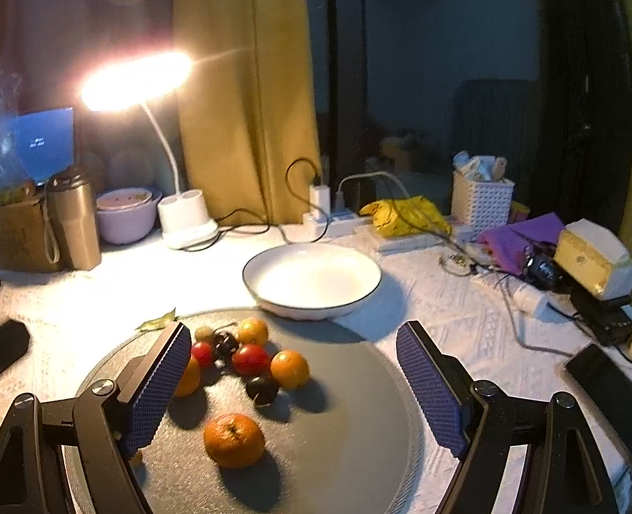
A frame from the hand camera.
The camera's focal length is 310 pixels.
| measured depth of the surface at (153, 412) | 7 cm |
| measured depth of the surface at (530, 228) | 46 cm |
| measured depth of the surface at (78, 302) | 34 cm |
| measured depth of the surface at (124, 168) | 56 cm |
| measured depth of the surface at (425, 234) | 51 cm |
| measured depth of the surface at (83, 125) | 47 cm |
